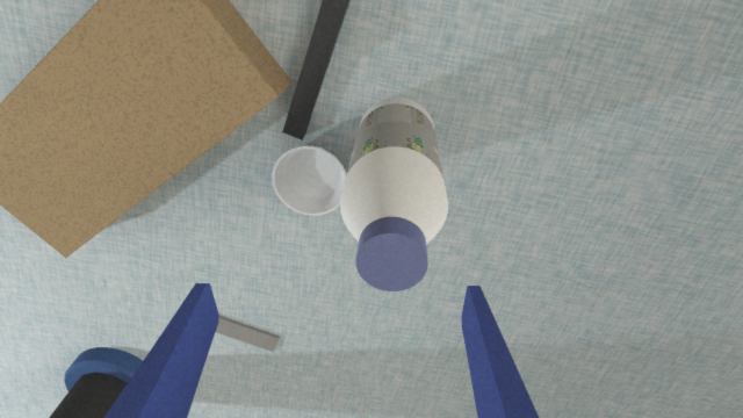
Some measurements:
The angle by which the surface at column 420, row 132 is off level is 90 degrees.
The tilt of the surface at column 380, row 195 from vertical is 25 degrees.
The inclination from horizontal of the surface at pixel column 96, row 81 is 0 degrees.
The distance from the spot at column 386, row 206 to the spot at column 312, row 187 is 14.9 centimetres.
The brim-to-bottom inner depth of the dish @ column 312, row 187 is 1.4 centimetres.
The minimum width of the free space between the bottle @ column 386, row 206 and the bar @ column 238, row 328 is 20.5 centimetres.
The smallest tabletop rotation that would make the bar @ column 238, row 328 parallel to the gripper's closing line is 23 degrees.
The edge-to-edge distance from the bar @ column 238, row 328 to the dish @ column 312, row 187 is 15.3 centimetres.
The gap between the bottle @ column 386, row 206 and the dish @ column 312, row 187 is 1.3 centimetres.
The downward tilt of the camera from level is 60 degrees.
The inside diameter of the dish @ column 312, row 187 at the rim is 5.2 centimetres.
